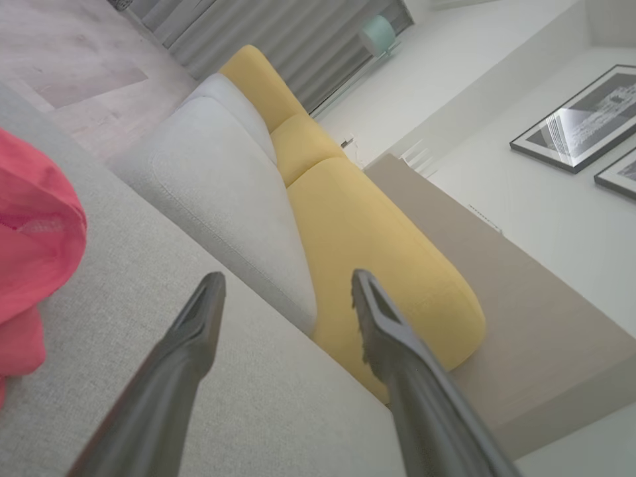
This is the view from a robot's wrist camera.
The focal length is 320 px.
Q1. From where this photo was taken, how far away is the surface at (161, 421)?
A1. 0.06 metres

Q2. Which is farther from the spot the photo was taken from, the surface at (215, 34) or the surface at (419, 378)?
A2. the surface at (215, 34)

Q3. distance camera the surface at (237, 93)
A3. 2.27 metres

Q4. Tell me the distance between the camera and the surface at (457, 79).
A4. 2.04 metres

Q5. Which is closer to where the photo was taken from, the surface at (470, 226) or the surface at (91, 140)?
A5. the surface at (91, 140)

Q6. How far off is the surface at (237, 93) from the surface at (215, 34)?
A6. 1.32 metres

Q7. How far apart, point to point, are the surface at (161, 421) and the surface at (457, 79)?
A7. 2.38 metres

